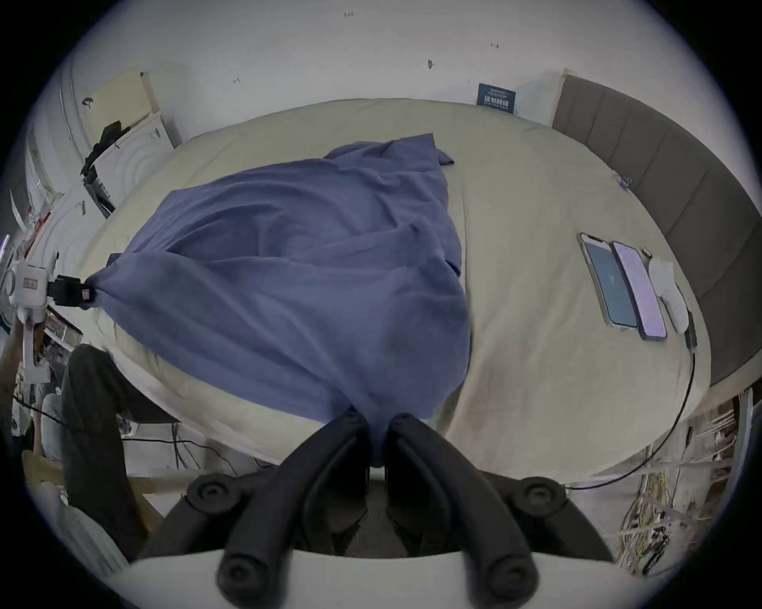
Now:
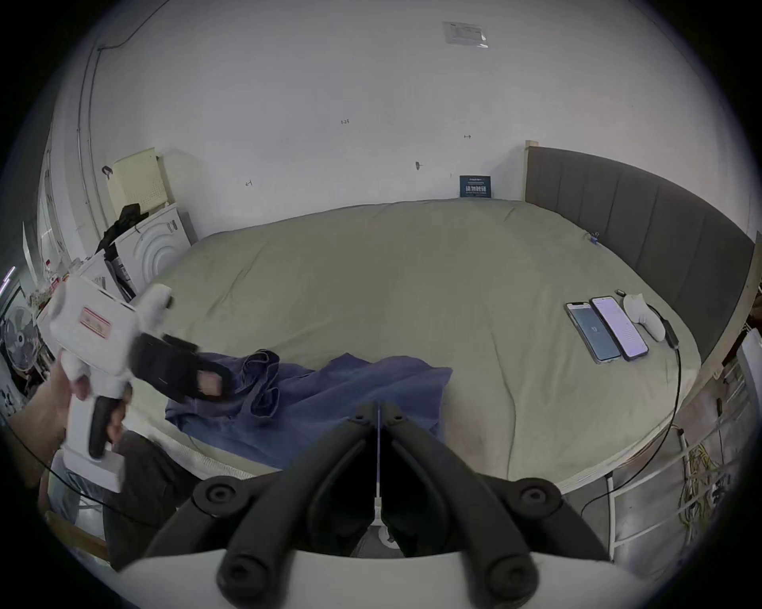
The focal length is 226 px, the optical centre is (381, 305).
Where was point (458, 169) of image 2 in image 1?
[478, 77]
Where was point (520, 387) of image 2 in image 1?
[490, 323]
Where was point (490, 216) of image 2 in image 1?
[505, 125]
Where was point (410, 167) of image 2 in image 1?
[421, 65]
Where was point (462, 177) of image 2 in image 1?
[482, 86]
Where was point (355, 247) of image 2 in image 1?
[329, 131]
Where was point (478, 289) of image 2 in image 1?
[464, 182]
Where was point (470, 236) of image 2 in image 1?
[473, 134]
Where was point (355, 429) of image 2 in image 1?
on the gripper
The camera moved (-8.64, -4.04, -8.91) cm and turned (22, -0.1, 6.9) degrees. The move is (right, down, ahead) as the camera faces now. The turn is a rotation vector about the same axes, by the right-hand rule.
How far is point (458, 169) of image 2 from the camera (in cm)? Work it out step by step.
In image 1: (478, 77)
Lens distortion: too large to triangulate
Estimated depth ≈ 100.2 cm
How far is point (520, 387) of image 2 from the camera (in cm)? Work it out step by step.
In image 1: (490, 323)
Lens distortion: too large to triangulate
Estimated depth ≈ 24.9 cm
